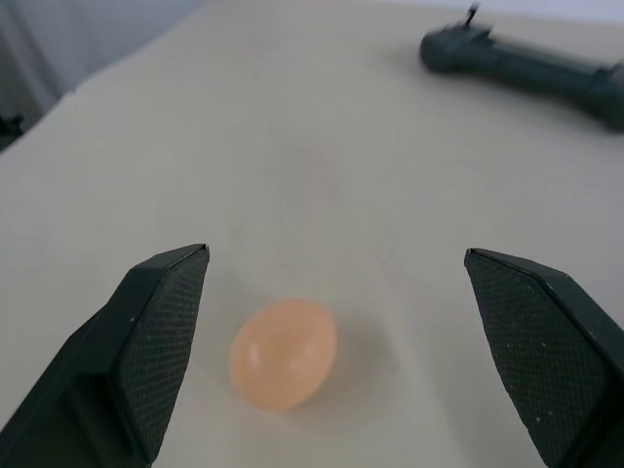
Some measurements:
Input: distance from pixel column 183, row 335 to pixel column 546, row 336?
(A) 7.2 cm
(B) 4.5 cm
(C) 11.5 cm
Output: (A)
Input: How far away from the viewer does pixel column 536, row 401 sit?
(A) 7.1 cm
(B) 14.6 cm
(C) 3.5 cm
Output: (A)
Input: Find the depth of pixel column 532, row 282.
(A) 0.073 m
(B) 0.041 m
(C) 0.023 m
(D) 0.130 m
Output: (A)
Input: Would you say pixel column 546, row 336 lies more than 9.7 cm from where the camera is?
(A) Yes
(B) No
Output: (B)
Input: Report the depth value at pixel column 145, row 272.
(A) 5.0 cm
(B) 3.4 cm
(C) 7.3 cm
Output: (C)
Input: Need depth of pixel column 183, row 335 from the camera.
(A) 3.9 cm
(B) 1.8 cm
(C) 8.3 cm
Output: (C)
